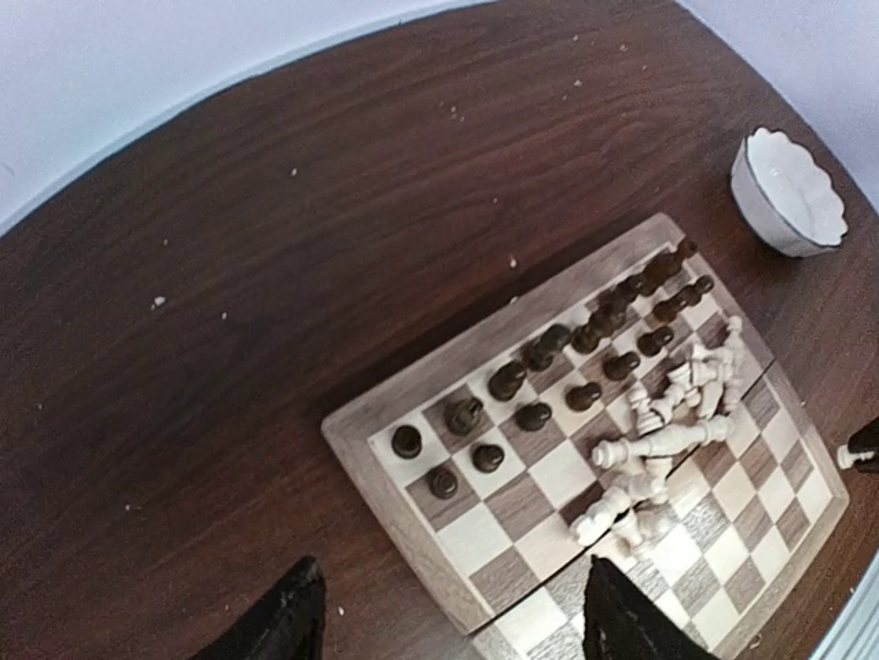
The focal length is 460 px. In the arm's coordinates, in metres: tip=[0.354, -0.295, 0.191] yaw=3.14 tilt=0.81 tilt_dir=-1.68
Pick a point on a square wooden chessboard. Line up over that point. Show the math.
Square wooden chessboard: at (758, 502)
Spot straight below the gripper: (426, 546)
Gap right in the picture ≈ 0.225 m
Gap up in the picture ≈ 0.010 m
Picture right, in the arm's axes = (cos(yaw), sin(yaw)) = (cos(3.14), sin(3.14)) = (-1.000, 0.002)
Picture up, in the arm's axes = (-sin(yaw), cos(yaw)) = (-0.002, -1.000)
Move = gap right × picture right + gap up × picture up = 0.225 × (-1.000, 0.002) + 0.010 × (-0.002, -1.000) = (-0.225, -0.010) m
Target = tip + move = (0.354, -0.295) + (-0.225, -0.010) = (0.129, -0.305) m
Length of the move = √((-0.225)² + (-0.010)²) = 0.225 m
Lined up before the move (within 0.02 m)? 0.225 ≥ 0.02, so no
